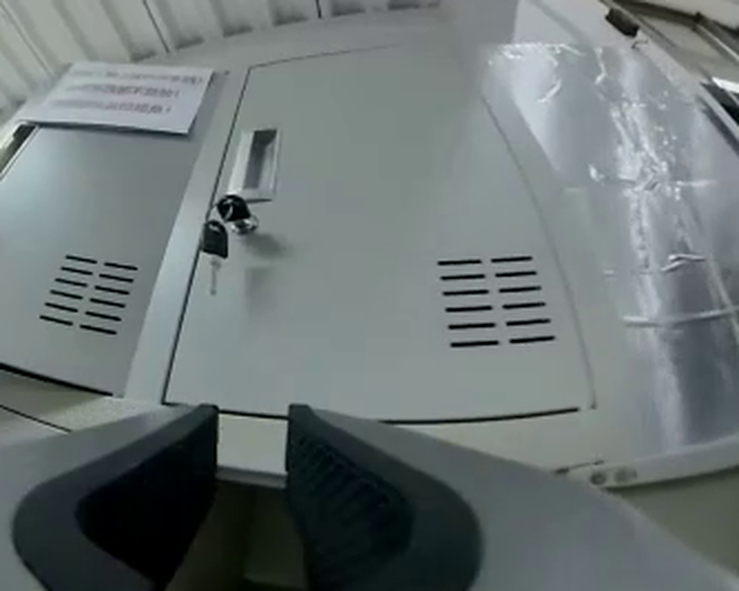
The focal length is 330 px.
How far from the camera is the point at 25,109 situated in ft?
0.683

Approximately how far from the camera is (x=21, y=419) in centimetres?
14.6

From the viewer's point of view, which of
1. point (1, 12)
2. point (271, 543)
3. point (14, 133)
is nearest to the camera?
point (14, 133)

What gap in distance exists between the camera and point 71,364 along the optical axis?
16.2 centimetres

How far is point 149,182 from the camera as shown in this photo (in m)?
0.237

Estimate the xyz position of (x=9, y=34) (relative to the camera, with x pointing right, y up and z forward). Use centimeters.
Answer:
(-166.3, 128.4, 69.9)

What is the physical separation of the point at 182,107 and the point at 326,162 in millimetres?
194

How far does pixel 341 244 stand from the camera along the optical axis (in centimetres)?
22.1

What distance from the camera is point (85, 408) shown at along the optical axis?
6.32 inches

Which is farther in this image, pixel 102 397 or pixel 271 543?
pixel 271 543

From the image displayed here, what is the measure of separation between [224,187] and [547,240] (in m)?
0.243

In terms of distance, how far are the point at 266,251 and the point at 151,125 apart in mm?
212

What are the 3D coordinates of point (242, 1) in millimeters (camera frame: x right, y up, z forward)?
(-435, 1204, 991)

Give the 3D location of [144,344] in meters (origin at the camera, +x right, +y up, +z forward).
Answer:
(-0.141, -0.036, 0.184)

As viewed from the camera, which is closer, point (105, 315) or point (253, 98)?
point (105, 315)

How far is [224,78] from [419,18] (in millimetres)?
1206

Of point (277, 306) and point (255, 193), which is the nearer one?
point (277, 306)

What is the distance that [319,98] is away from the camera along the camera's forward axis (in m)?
0.299

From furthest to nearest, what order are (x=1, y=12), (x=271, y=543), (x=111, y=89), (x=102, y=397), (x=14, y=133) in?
(x=1, y=12) > (x=271, y=543) > (x=111, y=89) > (x=14, y=133) > (x=102, y=397)

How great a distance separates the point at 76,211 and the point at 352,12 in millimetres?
1455

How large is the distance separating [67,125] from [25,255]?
0.172 metres

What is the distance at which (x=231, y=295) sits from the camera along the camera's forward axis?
201mm

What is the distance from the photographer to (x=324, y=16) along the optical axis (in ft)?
3.678
